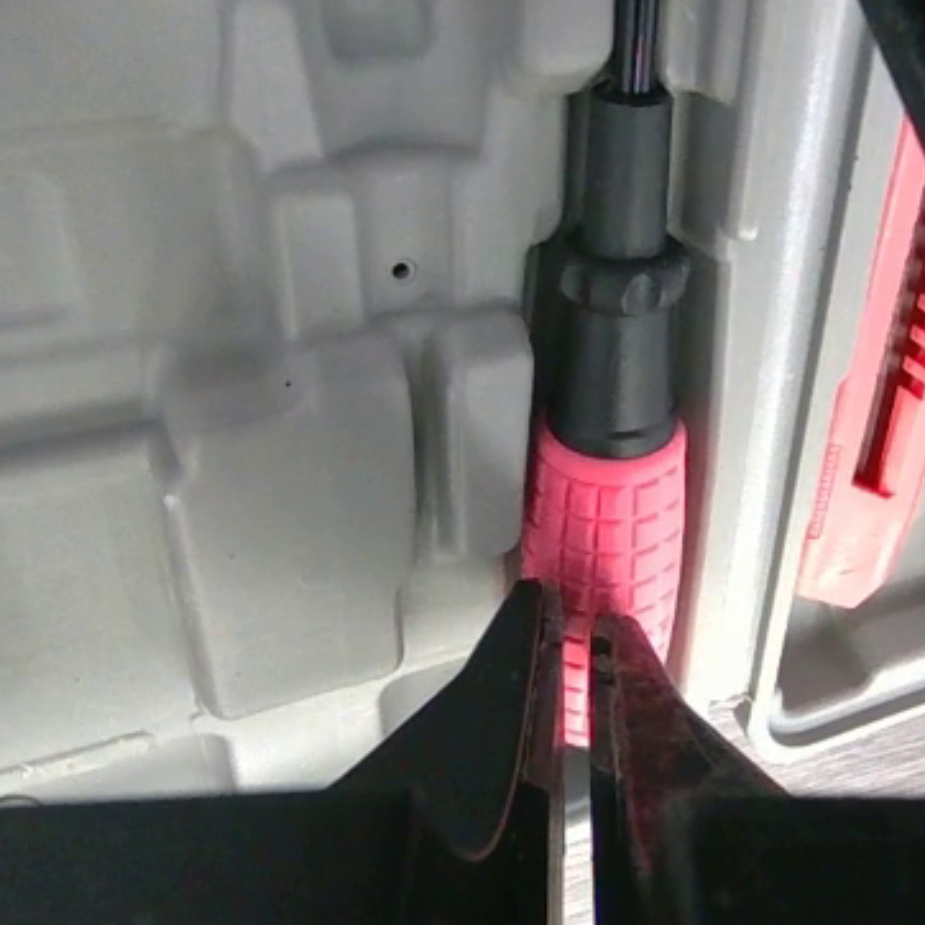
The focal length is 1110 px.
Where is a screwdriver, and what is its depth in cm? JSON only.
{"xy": [611, 264], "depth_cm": 12.5}
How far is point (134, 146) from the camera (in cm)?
10.8
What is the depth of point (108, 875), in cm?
3.3
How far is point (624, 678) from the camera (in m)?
0.110
